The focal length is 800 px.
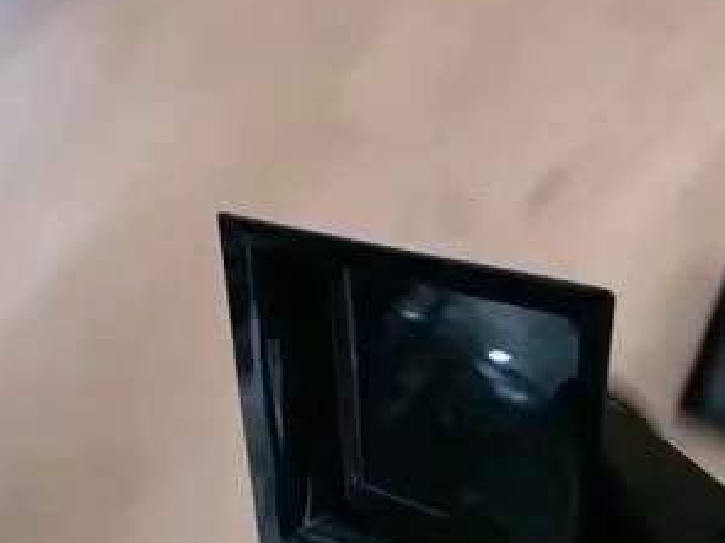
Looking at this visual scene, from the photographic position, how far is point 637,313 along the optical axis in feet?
0.882

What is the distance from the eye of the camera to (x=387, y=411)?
12.5cm

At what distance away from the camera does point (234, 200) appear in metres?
0.335

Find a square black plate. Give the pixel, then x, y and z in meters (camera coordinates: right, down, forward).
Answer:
[414,418], at (0.008, 0.023, 0.122)

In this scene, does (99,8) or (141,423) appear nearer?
(141,423)

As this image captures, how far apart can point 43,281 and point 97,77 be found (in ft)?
0.315

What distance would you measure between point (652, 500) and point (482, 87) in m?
0.267

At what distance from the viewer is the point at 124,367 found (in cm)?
32.4

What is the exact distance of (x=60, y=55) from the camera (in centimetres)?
38.6

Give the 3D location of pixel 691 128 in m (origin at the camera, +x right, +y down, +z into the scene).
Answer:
(0.125, -0.054, 0.290)

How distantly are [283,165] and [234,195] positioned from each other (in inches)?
0.91

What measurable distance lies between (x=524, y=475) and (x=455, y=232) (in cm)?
22.8

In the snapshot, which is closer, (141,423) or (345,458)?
(345,458)

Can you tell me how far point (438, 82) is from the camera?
1.071 feet

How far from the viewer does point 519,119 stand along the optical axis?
0.310 metres

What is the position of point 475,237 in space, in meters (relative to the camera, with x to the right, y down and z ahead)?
(0.043, -0.013, 0.299)

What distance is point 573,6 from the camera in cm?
32.2

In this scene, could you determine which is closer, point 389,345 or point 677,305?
point 389,345
